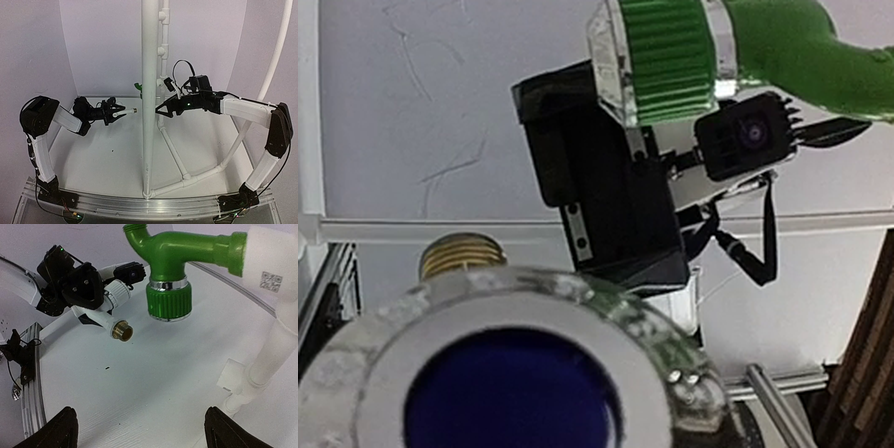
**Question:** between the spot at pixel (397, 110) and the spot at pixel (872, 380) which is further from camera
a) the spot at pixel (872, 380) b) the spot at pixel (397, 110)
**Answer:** a

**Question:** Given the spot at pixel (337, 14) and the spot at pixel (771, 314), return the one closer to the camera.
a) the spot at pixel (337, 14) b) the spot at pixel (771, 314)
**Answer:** a

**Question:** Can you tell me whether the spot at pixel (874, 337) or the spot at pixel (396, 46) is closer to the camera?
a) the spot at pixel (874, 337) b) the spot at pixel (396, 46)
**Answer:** b

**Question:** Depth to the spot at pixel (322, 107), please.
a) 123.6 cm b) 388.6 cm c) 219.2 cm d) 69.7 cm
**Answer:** d

